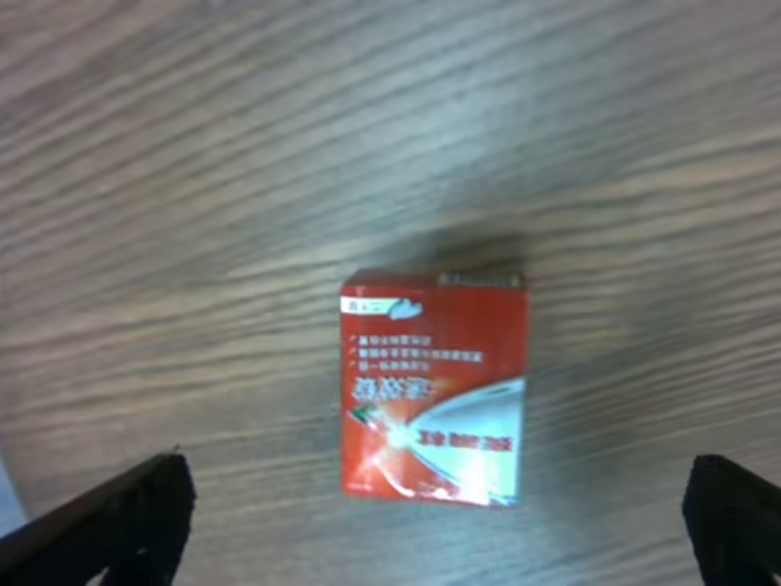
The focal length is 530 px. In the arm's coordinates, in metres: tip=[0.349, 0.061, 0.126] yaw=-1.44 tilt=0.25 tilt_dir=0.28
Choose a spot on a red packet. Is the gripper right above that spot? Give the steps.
Red packet: at (433, 326)
Going straight down, the gripper lands at: (442, 347)
Error right in the picture: about -0.003 m
Error up in the picture: about 0.007 m
Picture right, in the arm's axes = (cos(yaw), sin(yaw)) = (cos(-1.44), sin(-1.44)) = (0.130, -0.991)
Picture up, in the arm's axes = (-sin(yaw), cos(yaw)) = (0.991, 0.130)
Move = error right * picture right + error up * picture up = -0.003 * (0.130, -0.991) + 0.007 * (0.991, 0.130) = (0.007, 0.004) m
Target = tip + move = (0.349, 0.061) + (0.007, 0.004) = (0.356, 0.065) m
Distance to move = sqrt(0.007^2 + 0.004^2) = 0.008 m
Lined up (within 0.02 m)? 0.008 < 0.02, so yes
